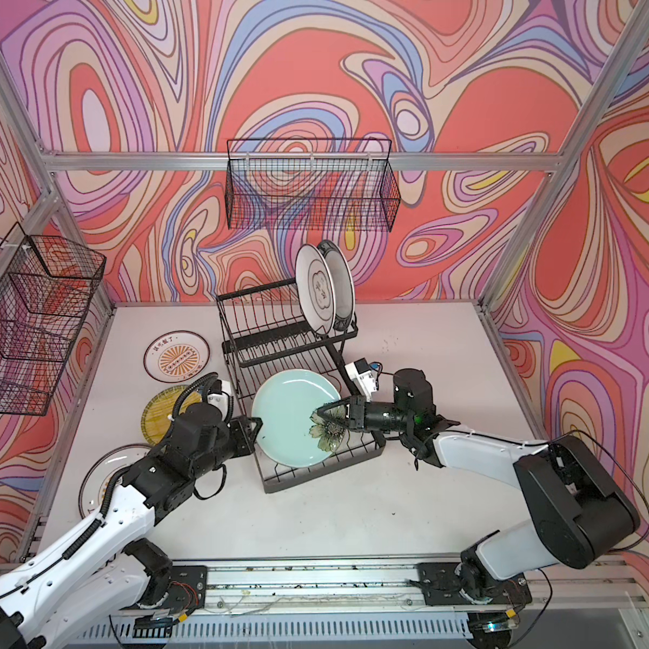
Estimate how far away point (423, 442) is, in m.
0.68
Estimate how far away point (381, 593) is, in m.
0.75
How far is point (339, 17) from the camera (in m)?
0.75
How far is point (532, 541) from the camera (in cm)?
53.2
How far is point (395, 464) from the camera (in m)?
0.91
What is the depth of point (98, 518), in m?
0.50
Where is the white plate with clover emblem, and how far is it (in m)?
(316, 285), 0.875 m
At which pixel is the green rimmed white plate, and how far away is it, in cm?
(329, 249), 86.0 cm
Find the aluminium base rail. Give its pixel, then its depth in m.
(344, 603), 0.744 m
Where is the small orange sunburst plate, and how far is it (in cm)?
(173, 356), 109.6 cm
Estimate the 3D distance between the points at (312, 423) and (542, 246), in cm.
76.7
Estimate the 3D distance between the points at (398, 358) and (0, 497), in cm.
100.3
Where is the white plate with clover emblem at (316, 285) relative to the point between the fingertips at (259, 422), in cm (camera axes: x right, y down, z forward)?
12.0, -28.5, 8.7
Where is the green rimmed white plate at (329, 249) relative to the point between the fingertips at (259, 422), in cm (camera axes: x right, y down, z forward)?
14.8, -36.2, 7.2
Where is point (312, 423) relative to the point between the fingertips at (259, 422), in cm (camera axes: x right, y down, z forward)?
10.6, 0.6, 2.4
